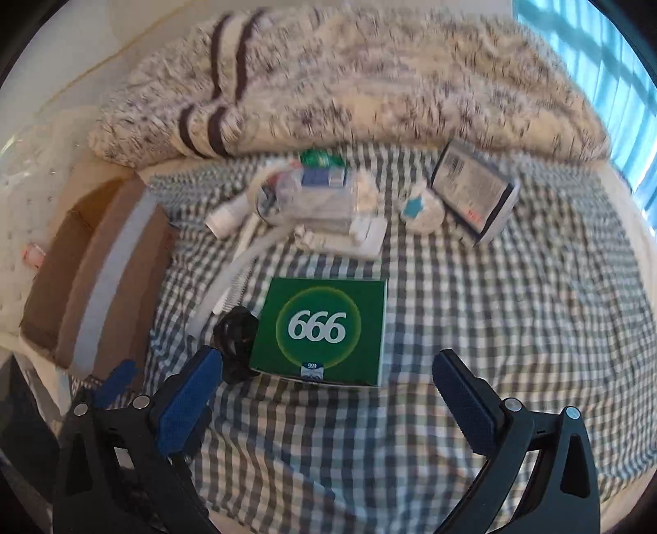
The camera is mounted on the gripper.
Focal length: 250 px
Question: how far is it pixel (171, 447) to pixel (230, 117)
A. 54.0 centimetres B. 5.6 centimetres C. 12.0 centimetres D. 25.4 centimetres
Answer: A.

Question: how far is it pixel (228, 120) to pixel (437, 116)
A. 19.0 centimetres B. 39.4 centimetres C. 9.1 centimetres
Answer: B.

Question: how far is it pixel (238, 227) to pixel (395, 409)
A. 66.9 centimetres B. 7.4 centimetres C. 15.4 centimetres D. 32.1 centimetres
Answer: D.

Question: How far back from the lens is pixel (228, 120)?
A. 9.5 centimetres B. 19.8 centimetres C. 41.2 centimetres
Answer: C.

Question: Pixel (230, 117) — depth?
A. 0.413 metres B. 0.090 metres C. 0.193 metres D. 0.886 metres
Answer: A.

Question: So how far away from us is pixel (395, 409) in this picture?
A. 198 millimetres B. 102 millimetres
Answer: A.

